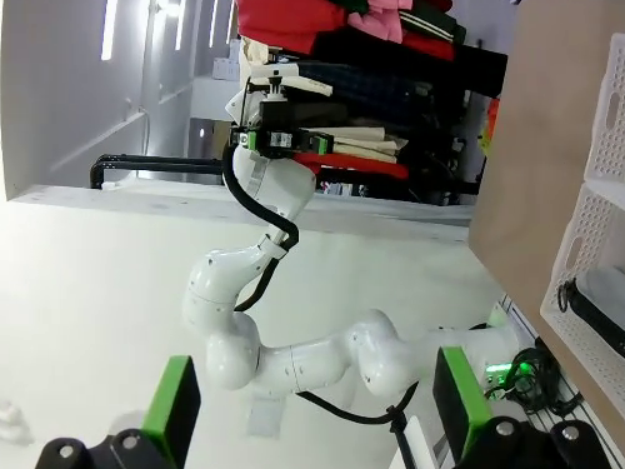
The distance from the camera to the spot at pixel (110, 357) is 209.8 cm.
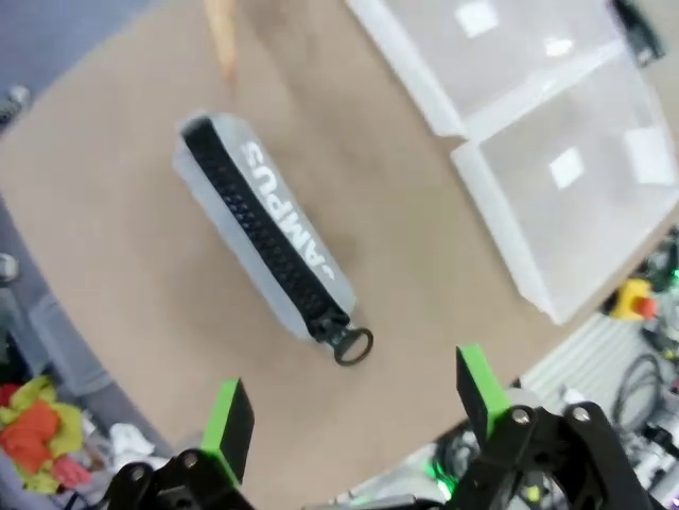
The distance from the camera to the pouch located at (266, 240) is 27.5 cm.
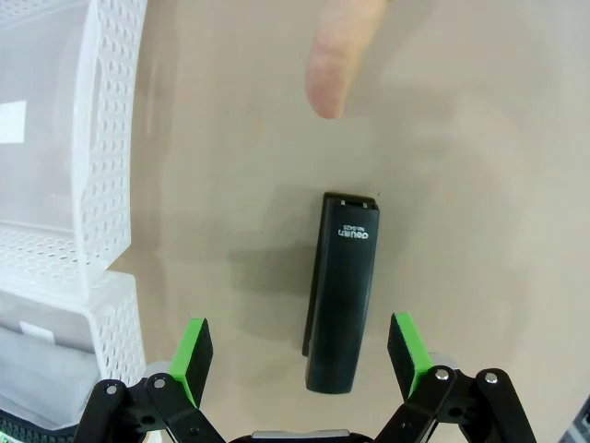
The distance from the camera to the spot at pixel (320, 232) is 20.4 cm.
